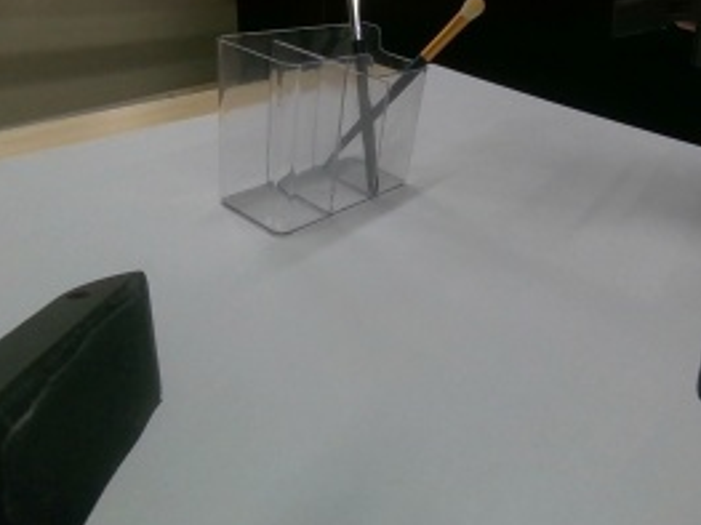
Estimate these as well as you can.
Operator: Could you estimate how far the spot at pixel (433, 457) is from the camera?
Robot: About 22.1 cm.
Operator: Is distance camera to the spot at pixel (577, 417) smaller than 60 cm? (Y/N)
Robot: Y.
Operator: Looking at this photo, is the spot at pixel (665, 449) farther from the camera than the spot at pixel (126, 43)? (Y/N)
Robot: N.
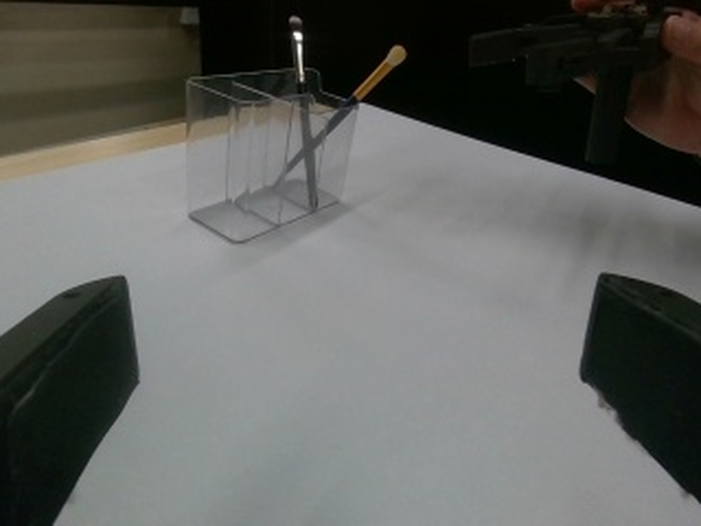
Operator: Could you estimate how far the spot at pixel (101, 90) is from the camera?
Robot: About 150.8 cm.
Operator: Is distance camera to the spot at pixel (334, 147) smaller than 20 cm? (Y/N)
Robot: N.
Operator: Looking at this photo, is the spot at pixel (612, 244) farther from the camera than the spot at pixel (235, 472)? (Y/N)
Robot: Y.
